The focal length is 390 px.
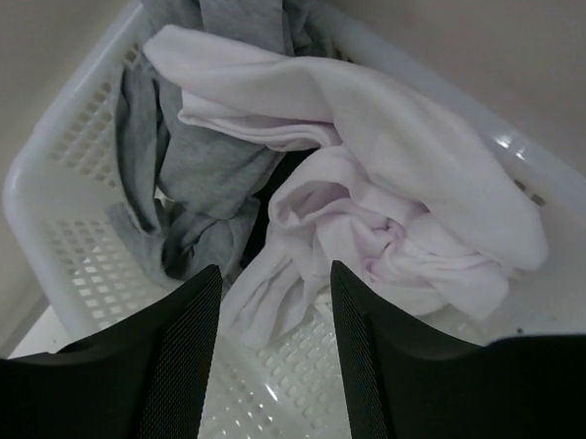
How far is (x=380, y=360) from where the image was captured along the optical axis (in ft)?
0.222

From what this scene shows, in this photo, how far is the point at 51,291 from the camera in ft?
0.873

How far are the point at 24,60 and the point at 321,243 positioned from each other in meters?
0.237

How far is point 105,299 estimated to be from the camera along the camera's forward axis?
0.922 ft

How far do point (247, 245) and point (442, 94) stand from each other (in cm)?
15.9

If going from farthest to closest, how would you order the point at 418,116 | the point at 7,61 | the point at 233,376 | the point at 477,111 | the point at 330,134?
the point at 233,376 → the point at 7,61 → the point at 330,134 → the point at 477,111 → the point at 418,116

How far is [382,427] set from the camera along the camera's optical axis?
67mm

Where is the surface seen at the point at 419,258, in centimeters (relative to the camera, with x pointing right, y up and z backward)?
(6.7, -2.1, -20.7)

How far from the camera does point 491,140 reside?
0.180 m

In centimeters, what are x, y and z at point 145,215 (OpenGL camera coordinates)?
(-10.5, 0.3, -27.2)

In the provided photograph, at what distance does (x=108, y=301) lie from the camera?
0.927 ft

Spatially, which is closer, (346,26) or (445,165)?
(445,165)

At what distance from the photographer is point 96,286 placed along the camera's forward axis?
28.4cm

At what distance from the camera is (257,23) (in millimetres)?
177

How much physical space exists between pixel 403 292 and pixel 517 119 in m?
0.107

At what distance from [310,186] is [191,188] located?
0.086 metres

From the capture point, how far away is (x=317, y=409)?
288mm

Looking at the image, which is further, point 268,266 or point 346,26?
point 268,266

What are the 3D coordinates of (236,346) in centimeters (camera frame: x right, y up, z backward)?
(-4.6, -10.4, -31.5)

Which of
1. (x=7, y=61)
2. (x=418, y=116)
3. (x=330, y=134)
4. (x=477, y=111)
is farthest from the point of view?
(x=7, y=61)

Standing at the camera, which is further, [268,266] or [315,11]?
[268,266]

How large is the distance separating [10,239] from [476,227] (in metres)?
0.392

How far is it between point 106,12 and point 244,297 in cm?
22.6
